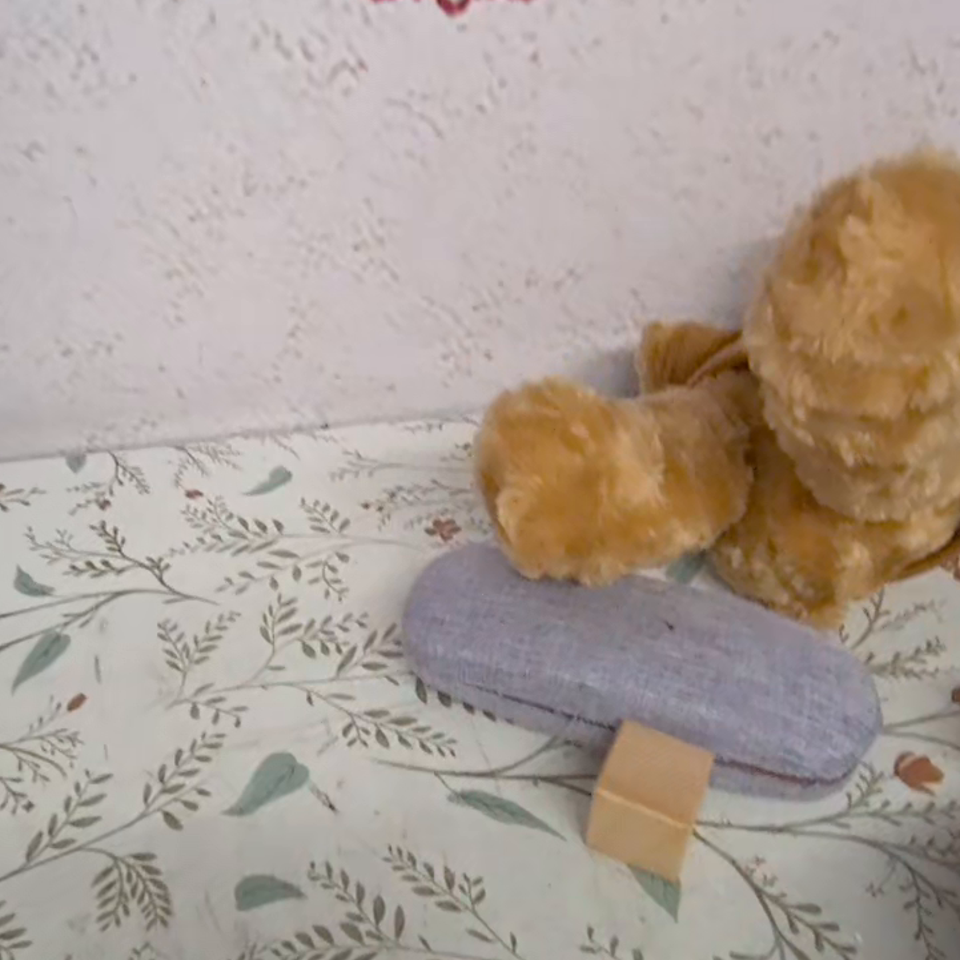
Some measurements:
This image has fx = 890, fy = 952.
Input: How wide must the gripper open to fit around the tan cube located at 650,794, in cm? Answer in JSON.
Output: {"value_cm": 2.9}
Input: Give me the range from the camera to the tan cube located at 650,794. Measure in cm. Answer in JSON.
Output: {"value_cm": 25.7}
